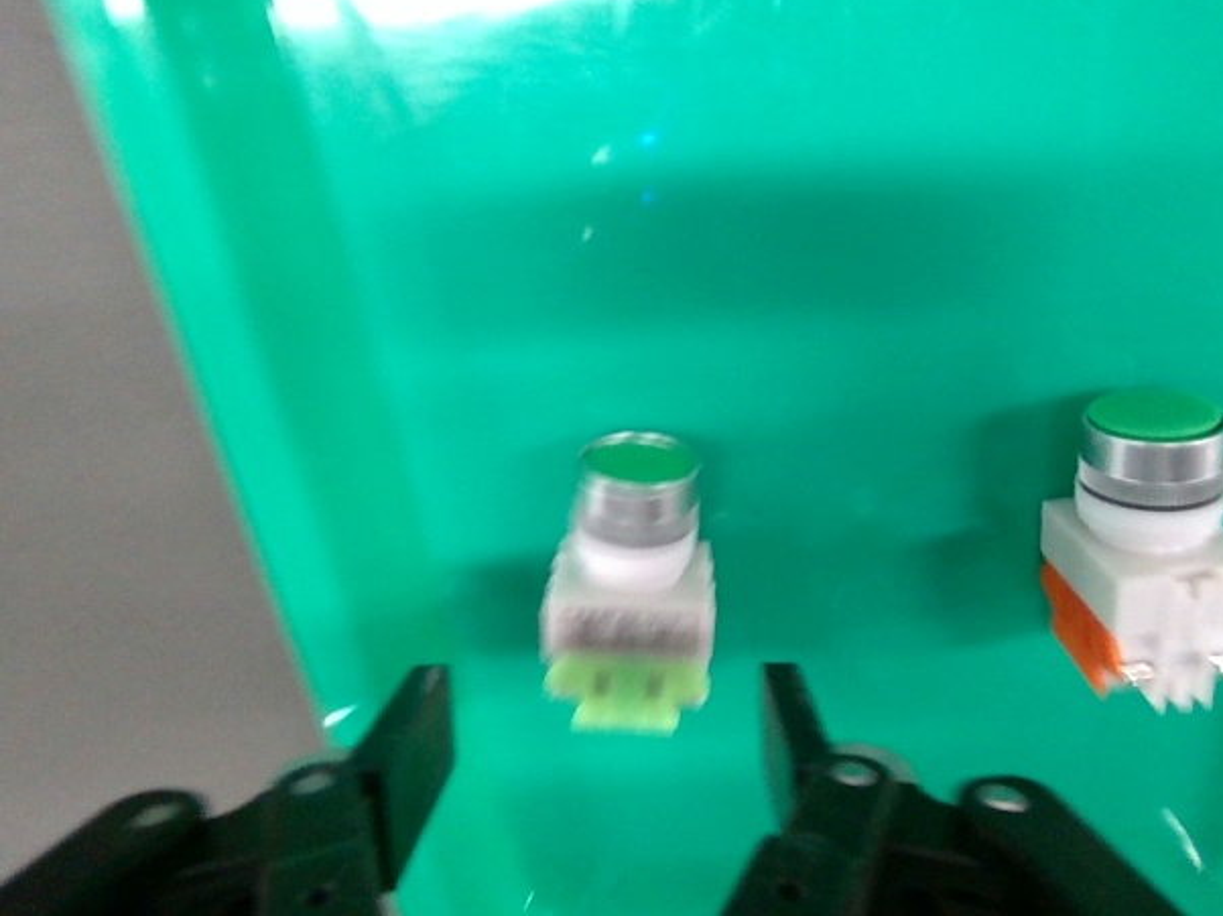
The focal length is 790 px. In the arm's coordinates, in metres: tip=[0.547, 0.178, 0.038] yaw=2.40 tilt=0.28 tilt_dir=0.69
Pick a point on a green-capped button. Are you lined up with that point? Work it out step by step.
Green-capped button: pixel (630, 583)
Where the gripper would land: (612, 695)
Error right in the picture ~ 0.005 m
Error up in the picture ~ 0.025 m
Picture right, in the arm's axes = (cos(yaw), sin(yaw)) = (cos(2.40), sin(2.40)) = (-0.737, 0.675)
Picture up, in the arm's axes = (-sin(yaw), cos(yaw)) = (-0.675, -0.737)
Move = error right * picture right + error up * picture up = 0.005 * (-0.737, 0.675) + 0.025 * (-0.675, -0.737) = (-0.021, -0.015) m
New position = tip + move = (0.547, 0.178) + (-0.021, -0.015) = (0.526, 0.163) m
Distance to move = sqrt((-0.021)**2 + (-0.015)**2) = 0.026 m
Lined up (within 0.02 m)? 0.026 >= 0.02, so no
